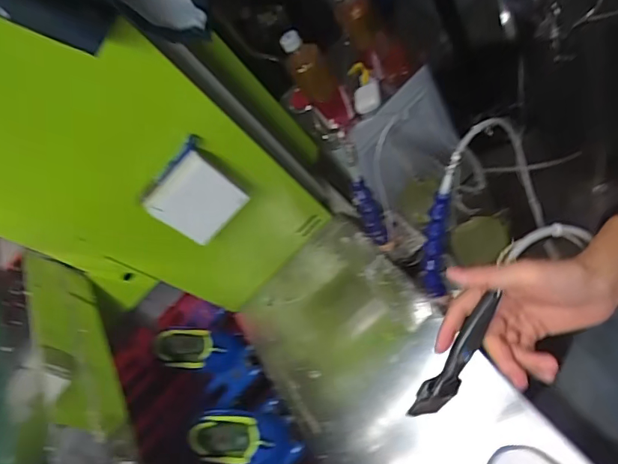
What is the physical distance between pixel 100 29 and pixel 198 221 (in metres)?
0.233

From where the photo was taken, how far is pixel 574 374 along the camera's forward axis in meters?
0.565

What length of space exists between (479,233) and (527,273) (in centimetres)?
26.1

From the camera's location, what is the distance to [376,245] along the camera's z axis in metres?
0.656

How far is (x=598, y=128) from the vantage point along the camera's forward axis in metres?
1.199

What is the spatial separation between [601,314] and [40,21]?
510mm

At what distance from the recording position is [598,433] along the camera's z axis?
1.805ft

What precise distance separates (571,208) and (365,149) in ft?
2.377

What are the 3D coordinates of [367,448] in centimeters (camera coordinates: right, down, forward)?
(7.3, 27.0, 57.1)

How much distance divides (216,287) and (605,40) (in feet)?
3.527

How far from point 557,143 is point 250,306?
37.49 inches

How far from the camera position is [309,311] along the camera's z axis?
2.418 feet

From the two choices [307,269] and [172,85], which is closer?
[172,85]

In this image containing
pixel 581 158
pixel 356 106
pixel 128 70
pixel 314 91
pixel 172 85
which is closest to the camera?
pixel 128 70

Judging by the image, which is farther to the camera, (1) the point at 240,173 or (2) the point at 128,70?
(1) the point at 240,173

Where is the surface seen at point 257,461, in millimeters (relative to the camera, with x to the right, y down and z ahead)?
(-67, 299, 598)

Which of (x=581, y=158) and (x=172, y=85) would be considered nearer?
(x=172, y=85)

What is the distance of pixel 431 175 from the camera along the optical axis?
716 millimetres

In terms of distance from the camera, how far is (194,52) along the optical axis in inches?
20.17

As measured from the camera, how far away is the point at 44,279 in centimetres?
53.3

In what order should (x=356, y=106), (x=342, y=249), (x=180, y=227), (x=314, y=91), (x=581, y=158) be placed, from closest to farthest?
(x=180, y=227), (x=342, y=249), (x=356, y=106), (x=314, y=91), (x=581, y=158)

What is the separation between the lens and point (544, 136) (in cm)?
119.1

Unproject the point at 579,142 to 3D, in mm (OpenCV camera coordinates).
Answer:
(718, -237, 1217)
